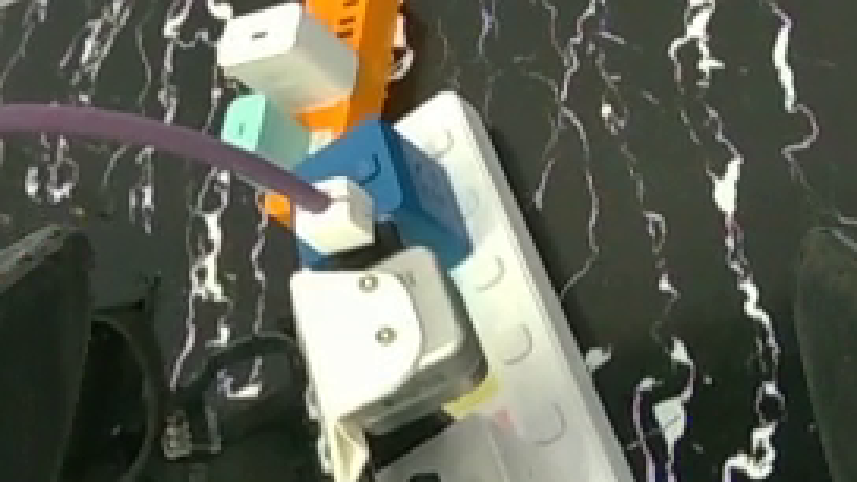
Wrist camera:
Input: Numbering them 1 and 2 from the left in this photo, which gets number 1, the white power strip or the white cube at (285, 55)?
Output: the white cube
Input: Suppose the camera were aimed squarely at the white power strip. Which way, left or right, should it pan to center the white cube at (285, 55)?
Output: left
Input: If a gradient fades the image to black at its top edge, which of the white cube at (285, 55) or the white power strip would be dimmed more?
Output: the white cube
